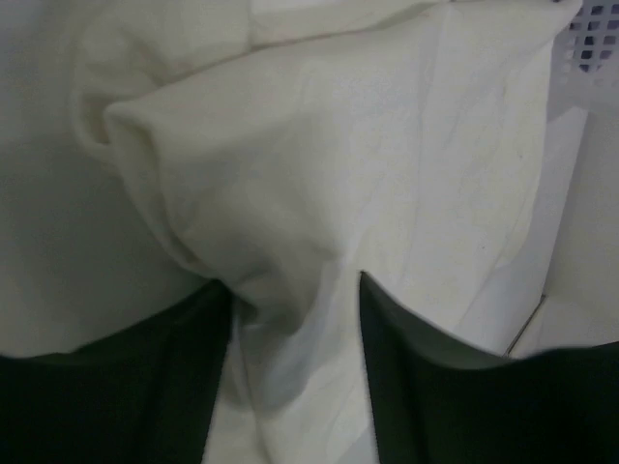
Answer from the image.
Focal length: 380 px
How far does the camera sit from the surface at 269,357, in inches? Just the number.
5.7
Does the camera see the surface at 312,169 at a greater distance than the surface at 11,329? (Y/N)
Y
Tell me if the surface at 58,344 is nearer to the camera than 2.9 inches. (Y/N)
N
